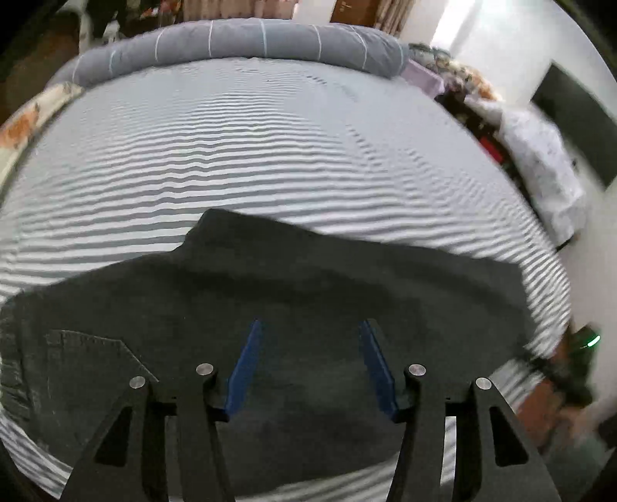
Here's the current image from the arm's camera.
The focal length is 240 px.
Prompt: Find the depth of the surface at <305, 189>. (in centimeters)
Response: 29.0

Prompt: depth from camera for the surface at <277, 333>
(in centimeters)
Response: 20.0

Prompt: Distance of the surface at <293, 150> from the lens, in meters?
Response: 0.324

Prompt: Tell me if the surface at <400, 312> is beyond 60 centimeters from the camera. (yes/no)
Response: no

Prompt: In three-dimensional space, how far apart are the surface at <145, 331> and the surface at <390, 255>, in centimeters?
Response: 26.9

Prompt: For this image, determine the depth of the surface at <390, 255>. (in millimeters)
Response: 268

